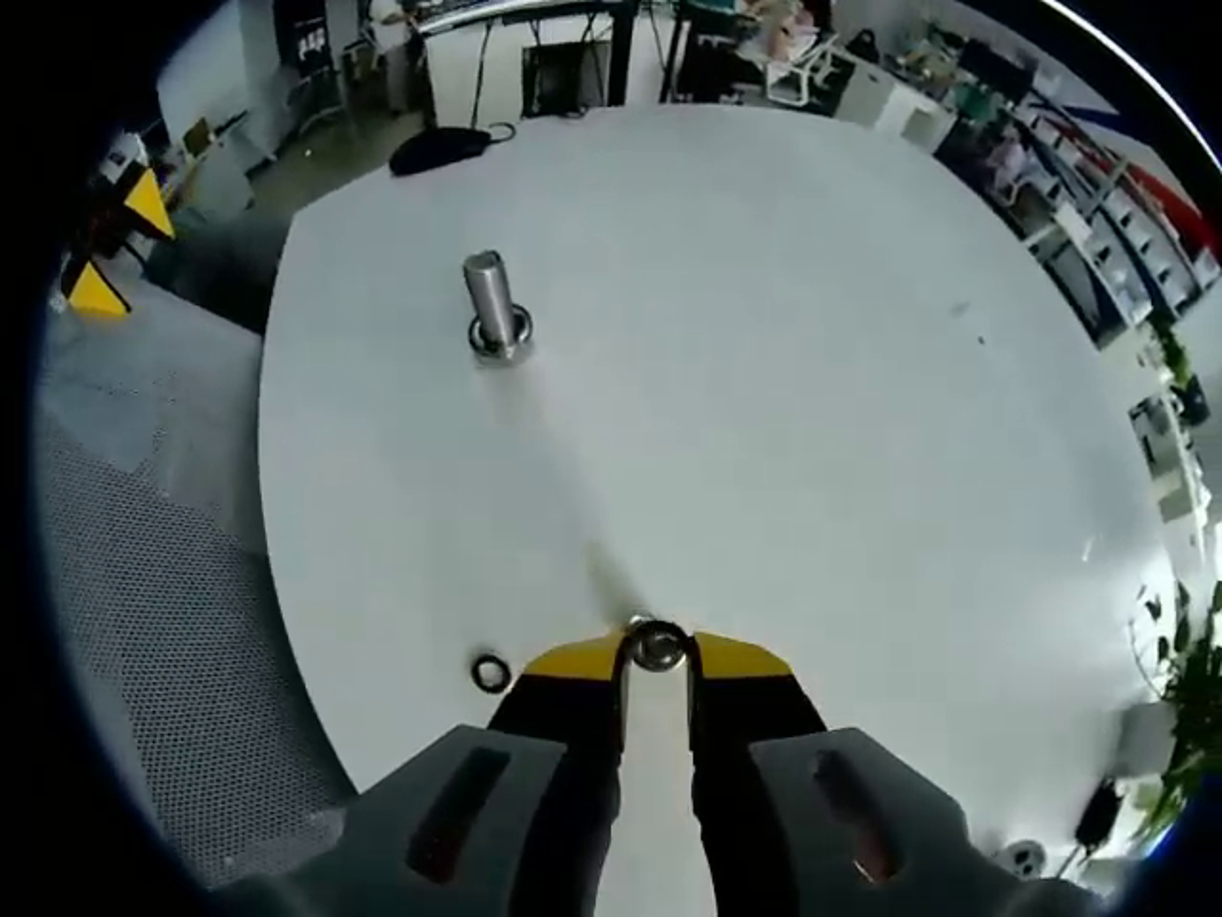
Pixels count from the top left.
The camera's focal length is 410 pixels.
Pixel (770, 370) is zero centimetres above the table.
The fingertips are five centimetres off the table.
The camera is nineteen centimetres above the table.
